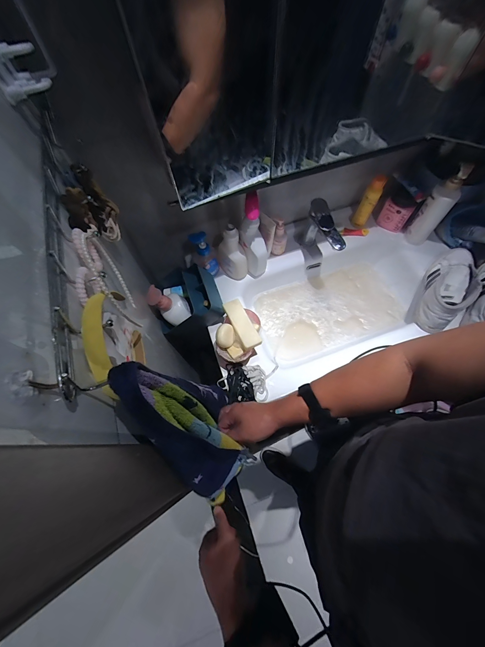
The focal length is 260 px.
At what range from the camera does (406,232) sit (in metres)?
0.879

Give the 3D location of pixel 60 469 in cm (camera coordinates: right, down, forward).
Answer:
(-11.3, 9.1, 16.4)

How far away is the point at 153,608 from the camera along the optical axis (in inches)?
43.48

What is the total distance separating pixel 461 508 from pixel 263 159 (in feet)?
1.885

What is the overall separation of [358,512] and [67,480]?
31.5 cm

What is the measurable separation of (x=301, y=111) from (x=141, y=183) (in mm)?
374

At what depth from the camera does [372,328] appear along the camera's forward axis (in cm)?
86.2

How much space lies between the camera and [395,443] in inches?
12.14

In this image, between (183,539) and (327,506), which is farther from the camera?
(183,539)

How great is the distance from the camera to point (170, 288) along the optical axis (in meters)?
0.787

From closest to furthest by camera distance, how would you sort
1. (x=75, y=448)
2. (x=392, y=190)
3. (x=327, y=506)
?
(x=75, y=448) < (x=327, y=506) < (x=392, y=190)

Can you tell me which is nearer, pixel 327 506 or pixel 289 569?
pixel 327 506

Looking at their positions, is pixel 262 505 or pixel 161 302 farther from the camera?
pixel 262 505

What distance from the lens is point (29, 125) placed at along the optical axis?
32.3 centimetres

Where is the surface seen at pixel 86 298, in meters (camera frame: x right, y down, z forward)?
(-0.174, -0.028, 0.293)

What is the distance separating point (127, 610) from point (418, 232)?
6.032ft

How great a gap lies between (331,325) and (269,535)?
1.056 meters

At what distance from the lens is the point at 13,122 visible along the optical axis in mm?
291

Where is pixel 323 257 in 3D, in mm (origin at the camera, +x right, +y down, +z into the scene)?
(277, -224, 900)

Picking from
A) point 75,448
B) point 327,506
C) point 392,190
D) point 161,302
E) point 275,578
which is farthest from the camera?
point 275,578

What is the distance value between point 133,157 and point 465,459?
71.9cm

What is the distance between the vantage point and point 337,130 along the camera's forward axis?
3.113 feet

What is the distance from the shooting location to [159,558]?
117.6 cm
